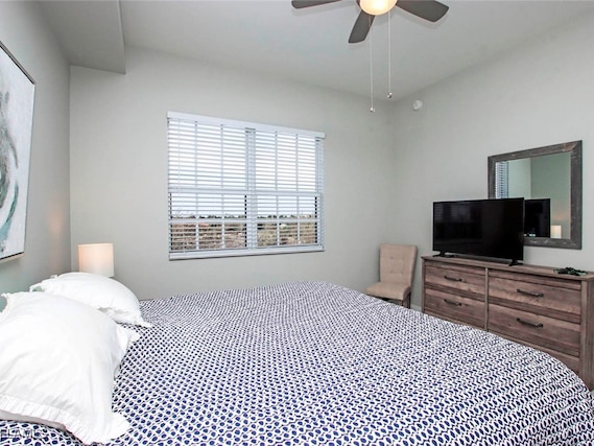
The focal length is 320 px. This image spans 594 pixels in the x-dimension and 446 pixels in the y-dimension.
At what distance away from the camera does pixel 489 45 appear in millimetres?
3020

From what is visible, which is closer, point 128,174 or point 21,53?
point 21,53

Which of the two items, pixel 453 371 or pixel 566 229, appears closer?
pixel 453 371

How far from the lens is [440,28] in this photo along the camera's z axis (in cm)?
278

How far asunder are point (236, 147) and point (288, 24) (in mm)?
1330

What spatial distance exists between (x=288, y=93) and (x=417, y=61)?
1.46 meters

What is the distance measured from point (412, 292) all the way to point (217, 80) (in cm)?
349

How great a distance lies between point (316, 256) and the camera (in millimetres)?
3997

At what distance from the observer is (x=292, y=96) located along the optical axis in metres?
3.86

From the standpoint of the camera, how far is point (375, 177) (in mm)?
4383

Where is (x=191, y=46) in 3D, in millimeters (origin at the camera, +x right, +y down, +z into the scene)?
(-1002, -1686, 3115)

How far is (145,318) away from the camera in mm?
1969

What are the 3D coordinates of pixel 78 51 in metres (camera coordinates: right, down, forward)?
(-1.76, -1.38, 2.67)

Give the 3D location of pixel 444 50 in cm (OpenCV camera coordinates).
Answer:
(146, -171, 314)

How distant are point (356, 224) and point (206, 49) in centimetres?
262

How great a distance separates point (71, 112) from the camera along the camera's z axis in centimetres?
289

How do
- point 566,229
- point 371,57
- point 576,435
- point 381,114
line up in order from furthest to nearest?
point 381,114 > point 371,57 > point 566,229 > point 576,435

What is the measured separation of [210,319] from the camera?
1984mm

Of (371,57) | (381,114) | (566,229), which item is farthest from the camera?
(381,114)

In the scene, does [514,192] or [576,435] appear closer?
[576,435]

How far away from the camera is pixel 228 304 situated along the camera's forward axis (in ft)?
7.61

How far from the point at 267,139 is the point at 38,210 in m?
2.27

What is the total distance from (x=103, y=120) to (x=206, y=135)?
0.91 metres
